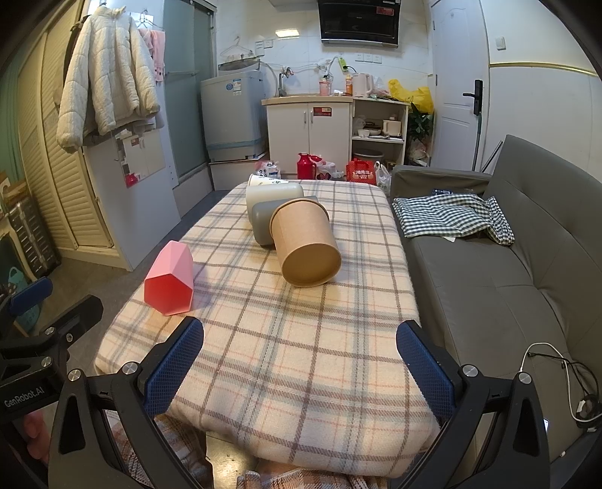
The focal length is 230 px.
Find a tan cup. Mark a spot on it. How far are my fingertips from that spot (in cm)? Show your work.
Where the fingertips would meet: pixel (303, 316), depth ≈ 12.9 cm
Tan cup: pixel (308, 253), depth ≈ 26.0 cm
Ahead = object depth − fingertip depth = 26.0 − 12.9 = 13.1 cm
Right of the fingertips ≈ 0.7 cm
Down from the fingertips ≈ -3.5 cm
Straight-line distance = √(ahead² + right² + down²) = √(13.1² + 0.7² + (-3.5)²) = 13.6 cm
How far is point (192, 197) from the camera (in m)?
1.754
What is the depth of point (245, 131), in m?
1.708
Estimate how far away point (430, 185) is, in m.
0.955
